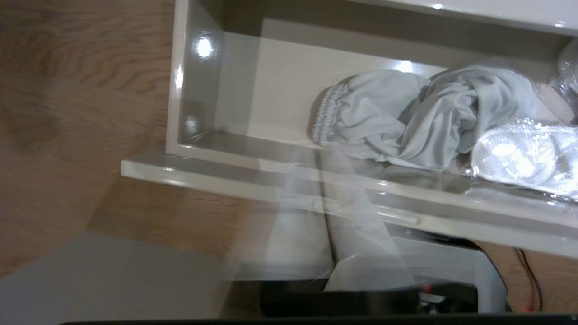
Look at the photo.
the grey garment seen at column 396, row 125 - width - 14.6 cm.
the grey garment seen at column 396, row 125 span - 34.4 cm.
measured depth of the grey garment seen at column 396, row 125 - 44.1 cm.
